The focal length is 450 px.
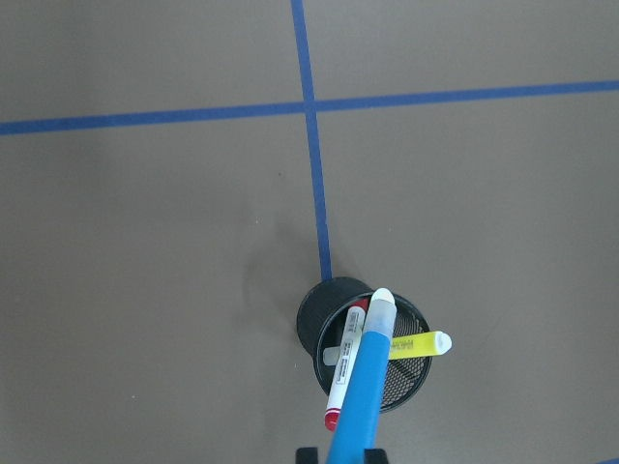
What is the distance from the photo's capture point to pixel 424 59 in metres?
0.418

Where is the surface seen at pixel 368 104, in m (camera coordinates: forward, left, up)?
(0.411, -0.054, 0.118)

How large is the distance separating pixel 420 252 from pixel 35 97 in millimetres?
358

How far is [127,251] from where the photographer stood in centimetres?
38.0

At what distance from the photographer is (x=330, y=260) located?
0.412m

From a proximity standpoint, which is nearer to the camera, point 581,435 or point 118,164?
point 118,164

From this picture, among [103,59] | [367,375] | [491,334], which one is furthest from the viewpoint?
[491,334]

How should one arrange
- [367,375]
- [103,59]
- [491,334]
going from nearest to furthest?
[367,375] < [103,59] < [491,334]

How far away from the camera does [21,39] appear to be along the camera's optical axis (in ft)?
1.173

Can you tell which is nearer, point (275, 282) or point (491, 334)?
point (275, 282)

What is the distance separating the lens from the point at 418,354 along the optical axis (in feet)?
1.031

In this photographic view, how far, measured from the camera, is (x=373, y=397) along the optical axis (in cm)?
18.7

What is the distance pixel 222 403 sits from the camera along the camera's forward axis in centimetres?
40.1

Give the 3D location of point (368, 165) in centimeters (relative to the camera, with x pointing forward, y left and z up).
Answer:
(41.4, -5.5, 6.3)

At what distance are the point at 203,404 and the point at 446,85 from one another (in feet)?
1.207

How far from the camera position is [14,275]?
14.39 inches

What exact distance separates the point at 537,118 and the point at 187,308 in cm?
38.0

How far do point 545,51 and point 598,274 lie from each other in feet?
0.762

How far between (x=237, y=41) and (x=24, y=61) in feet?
0.563

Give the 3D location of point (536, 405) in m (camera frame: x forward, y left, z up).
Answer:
(0.459, -0.233, -0.176)

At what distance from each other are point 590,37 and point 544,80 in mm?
69

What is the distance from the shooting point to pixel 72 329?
0.376m
